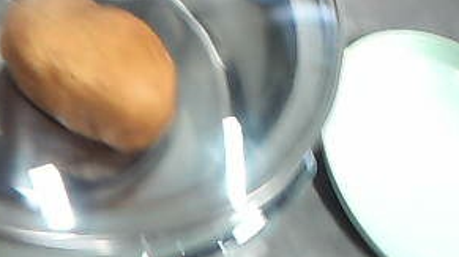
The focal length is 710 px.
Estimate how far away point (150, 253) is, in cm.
25.3
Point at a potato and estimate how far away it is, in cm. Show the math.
Position in the image: (85, 59)
Edge pixels: (1, 30), (176, 103)
Size in the image = sqrt((176 - 1)^2 + (103 - 30)^2) = 190 px
Physical size: about 8.7 cm
Depth = focal length * physical size / size in the image = 710 * 8.7 / 190 = 32.5 cm
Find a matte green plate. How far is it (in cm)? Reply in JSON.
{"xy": [436, 137], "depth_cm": 51.8}
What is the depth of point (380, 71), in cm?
53.5
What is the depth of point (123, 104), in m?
0.324
